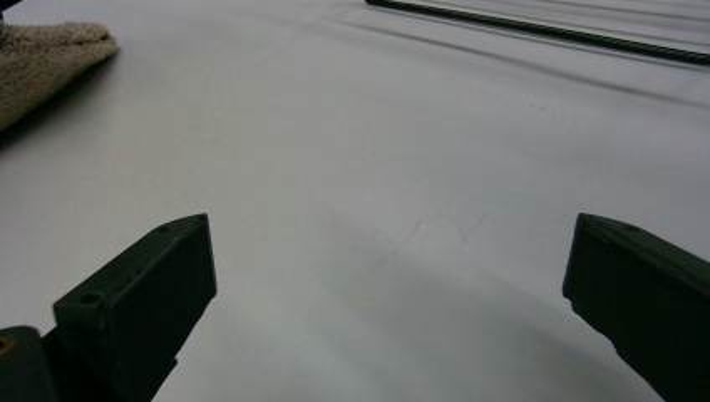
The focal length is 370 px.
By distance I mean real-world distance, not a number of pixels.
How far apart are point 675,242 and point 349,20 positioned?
218 mm

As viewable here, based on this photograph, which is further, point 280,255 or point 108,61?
point 108,61

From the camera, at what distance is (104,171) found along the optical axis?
218 mm

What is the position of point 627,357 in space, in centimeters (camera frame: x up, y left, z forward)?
(-3.2, -5.6, 7.4)

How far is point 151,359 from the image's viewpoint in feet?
0.216

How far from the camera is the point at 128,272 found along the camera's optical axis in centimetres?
6.5

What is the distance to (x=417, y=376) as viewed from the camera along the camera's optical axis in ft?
0.380

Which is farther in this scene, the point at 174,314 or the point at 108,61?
the point at 108,61

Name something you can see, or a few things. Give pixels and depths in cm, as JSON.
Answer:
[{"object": "cloth", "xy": [42, 54], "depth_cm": 26.1}]

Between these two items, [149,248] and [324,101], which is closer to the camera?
[149,248]

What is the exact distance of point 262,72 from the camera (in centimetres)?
23.8

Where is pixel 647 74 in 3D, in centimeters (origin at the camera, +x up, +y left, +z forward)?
(5.7, -13.1, 16.2)

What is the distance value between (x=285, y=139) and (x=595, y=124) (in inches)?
5.72

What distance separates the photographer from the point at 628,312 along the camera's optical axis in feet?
0.237

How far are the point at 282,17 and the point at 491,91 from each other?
6.95 inches

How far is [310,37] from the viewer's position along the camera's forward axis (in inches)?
9.77

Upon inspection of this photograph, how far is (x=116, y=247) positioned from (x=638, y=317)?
0.206m

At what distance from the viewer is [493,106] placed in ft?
0.569
